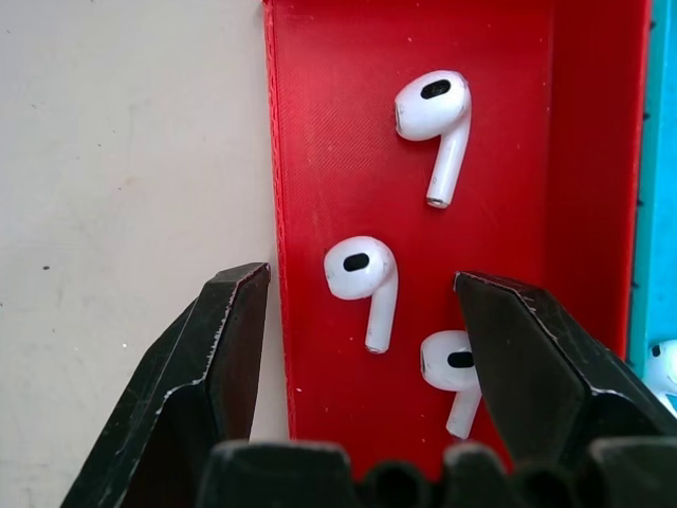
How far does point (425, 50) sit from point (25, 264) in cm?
11.8

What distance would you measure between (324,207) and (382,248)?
0.062 ft

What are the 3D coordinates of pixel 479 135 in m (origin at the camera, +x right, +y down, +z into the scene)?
(0.036, -0.028, 0.104)

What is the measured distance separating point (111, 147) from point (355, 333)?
80 mm

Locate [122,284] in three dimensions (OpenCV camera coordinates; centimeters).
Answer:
(-5.7, 0.9, 11.2)

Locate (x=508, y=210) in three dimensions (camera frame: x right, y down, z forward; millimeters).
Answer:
(44, -10, 106)

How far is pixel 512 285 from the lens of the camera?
3.40 inches

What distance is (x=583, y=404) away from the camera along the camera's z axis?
6.0 cm

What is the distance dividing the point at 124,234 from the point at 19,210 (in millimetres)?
29

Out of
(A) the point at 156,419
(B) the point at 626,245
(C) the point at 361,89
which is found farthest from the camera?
(C) the point at 361,89

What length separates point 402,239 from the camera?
0.107 metres

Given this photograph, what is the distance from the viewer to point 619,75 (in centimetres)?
8.2

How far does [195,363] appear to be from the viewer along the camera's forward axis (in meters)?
0.063

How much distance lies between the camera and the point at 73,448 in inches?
4.65

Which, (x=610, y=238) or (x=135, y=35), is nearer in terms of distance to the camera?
(x=610, y=238)

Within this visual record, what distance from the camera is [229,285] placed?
0.086m

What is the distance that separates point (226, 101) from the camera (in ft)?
0.345

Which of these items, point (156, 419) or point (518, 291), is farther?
point (518, 291)

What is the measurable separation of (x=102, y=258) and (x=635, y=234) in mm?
123

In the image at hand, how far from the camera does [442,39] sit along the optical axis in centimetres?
10.2

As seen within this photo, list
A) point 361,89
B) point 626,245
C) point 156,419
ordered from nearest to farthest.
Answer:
point 156,419 < point 626,245 < point 361,89

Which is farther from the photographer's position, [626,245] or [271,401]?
[271,401]

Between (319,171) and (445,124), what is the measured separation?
0.032m
